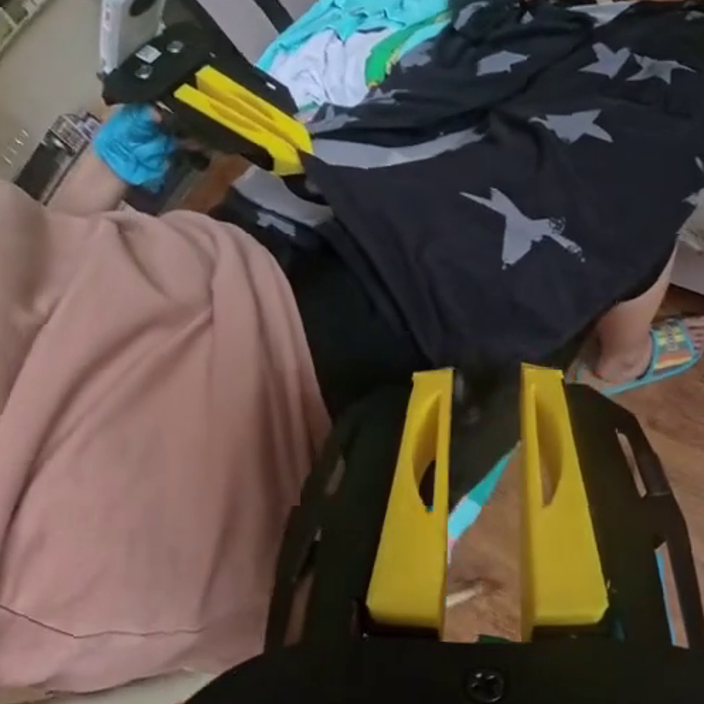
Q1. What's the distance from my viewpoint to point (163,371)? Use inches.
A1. Roughly 9.5 in

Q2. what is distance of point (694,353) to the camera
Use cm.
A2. Roughly 64.6 cm

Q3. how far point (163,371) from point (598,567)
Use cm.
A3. Roughly 24.7 cm

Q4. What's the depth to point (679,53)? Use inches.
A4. Roughly 11.6 in

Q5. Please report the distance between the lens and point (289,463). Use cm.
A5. Roughly 24.3 cm

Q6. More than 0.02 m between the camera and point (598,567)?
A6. Yes

